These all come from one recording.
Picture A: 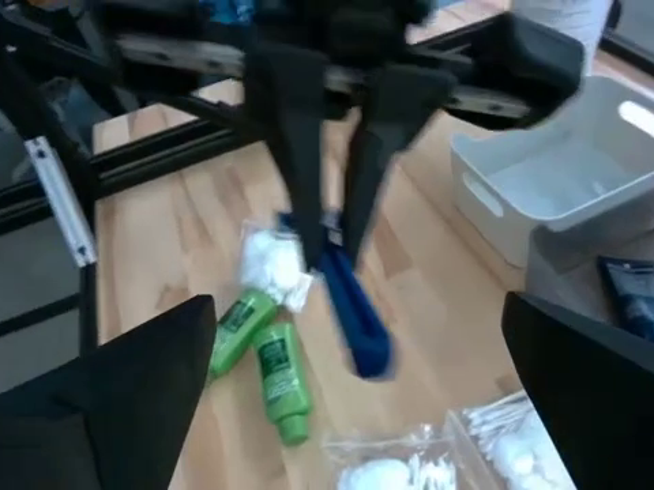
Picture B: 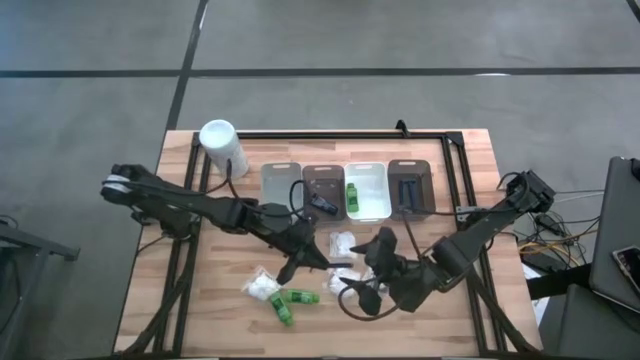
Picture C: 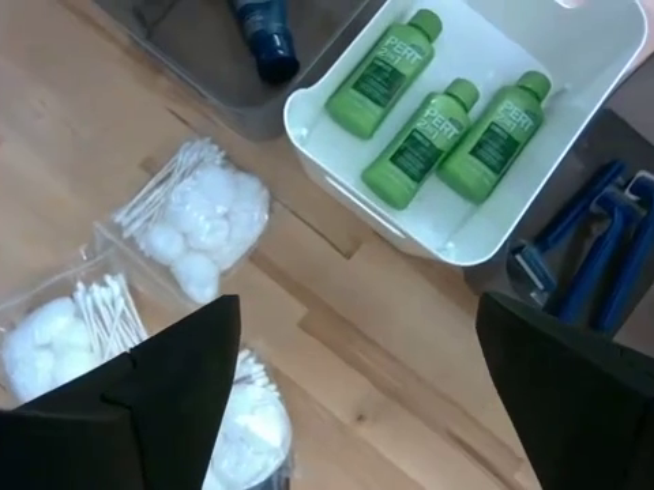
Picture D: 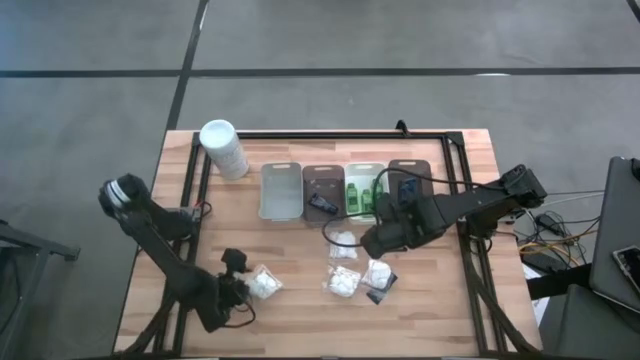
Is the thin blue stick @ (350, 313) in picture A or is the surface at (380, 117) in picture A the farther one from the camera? surface at (380, 117) in picture A
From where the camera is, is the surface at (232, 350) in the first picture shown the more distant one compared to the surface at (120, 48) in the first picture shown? yes
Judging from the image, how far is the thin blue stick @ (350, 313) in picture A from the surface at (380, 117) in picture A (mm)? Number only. 86
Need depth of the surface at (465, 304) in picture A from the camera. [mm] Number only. 406
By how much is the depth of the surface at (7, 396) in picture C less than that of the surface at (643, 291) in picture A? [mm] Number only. 71
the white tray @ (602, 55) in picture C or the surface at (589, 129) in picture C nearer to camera white tray @ (602, 55) in picture C
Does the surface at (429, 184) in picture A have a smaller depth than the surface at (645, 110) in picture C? no
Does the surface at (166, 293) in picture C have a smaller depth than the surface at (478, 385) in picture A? yes
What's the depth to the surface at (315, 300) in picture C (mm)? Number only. 309
